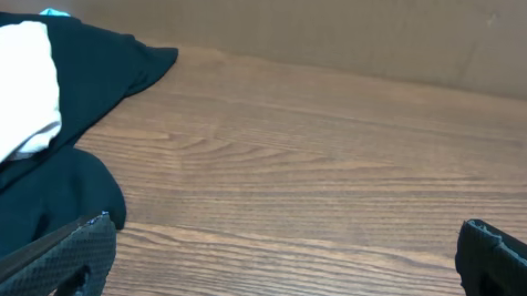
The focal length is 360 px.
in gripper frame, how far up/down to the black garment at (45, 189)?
Move the gripper 112 mm down.
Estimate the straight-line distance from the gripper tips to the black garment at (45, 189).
Around 271 mm, I'd say.
